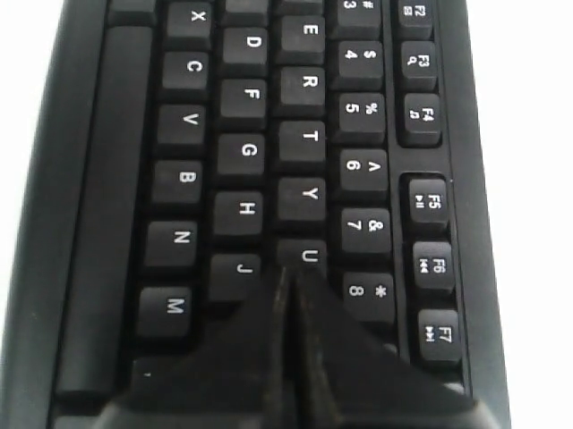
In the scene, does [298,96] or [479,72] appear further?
[479,72]

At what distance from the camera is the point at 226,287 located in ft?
0.408

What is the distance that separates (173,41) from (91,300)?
3.34 inches

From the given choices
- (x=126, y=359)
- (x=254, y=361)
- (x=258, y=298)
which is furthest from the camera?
(x=126, y=359)

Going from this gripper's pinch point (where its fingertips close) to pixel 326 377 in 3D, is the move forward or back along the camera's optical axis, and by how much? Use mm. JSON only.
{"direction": "back", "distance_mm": 57}

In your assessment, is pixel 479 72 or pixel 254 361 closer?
pixel 254 361

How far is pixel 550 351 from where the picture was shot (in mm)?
145

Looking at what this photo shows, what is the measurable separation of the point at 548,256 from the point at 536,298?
15 mm

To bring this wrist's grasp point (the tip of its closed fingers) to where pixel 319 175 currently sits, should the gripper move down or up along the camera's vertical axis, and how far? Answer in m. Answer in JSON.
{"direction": "up", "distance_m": 0.040}

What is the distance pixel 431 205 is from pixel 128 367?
97 mm

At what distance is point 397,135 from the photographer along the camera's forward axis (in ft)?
0.456

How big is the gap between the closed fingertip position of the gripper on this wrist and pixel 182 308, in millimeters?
31

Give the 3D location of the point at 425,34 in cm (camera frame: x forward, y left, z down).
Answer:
(14.6, -4.6, -5.3)

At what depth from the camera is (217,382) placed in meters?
0.061

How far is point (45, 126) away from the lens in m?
0.144

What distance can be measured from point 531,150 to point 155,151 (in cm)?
13.1

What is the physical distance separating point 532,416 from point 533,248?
5.4 centimetres

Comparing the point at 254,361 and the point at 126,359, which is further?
the point at 126,359

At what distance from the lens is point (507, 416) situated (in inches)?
4.69

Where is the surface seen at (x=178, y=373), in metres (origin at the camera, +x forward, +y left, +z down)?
(0.065, 0.016, 0.026)

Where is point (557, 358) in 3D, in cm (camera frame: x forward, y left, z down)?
(14.5, -8.8, 5.3)

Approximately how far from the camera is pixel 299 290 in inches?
3.90

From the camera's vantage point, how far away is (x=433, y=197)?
131 mm

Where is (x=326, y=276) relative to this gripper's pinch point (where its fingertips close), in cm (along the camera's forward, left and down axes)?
(0.5, -1.0, -1.1)

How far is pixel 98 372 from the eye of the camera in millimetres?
119

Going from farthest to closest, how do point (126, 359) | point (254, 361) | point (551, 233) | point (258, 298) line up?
point (551, 233), point (126, 359), point (258, 298), point (254, 361)

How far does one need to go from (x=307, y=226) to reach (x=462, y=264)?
0.151 feet
